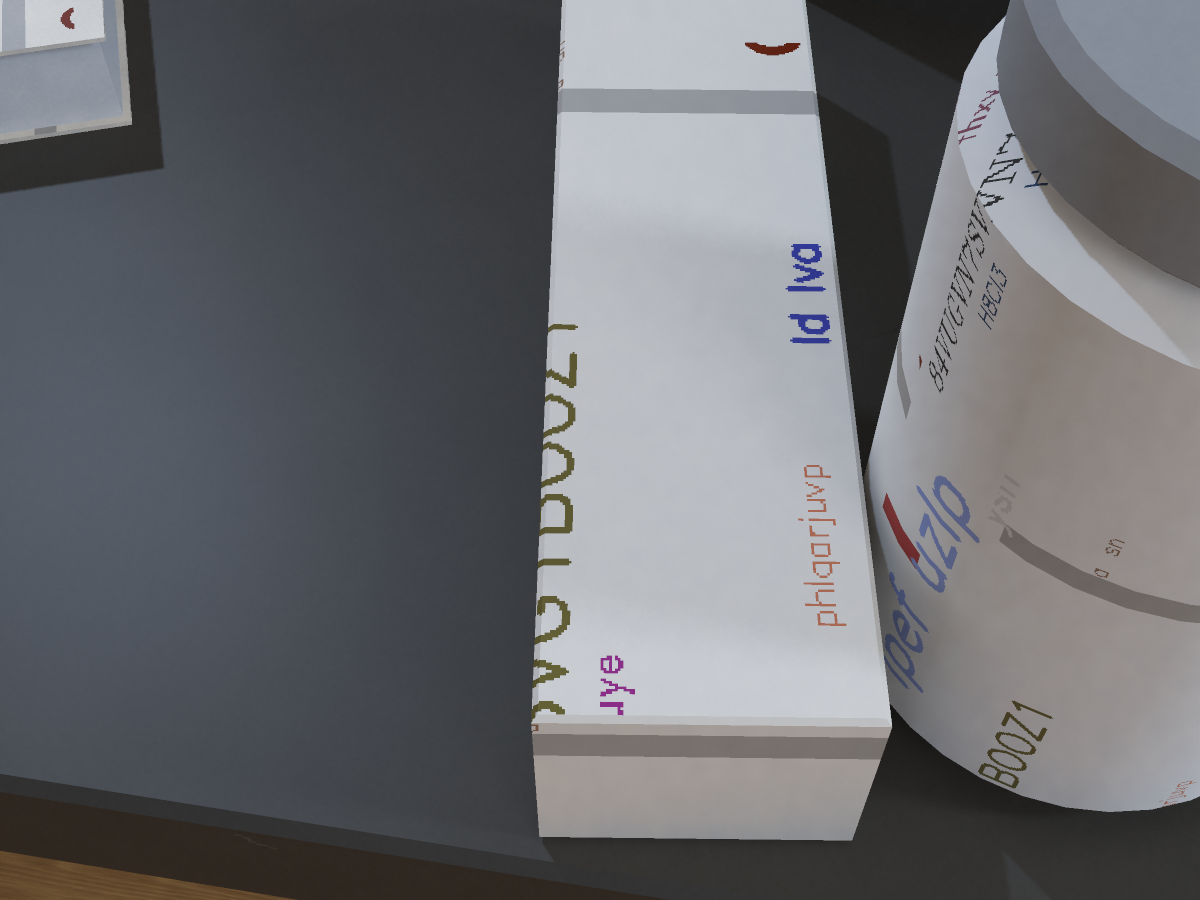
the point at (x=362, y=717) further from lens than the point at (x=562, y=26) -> no
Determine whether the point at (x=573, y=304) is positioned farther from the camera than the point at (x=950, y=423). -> yes
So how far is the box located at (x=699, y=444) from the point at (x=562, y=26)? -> 9.8 centimetres
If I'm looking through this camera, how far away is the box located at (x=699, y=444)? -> 21.0 centimetres
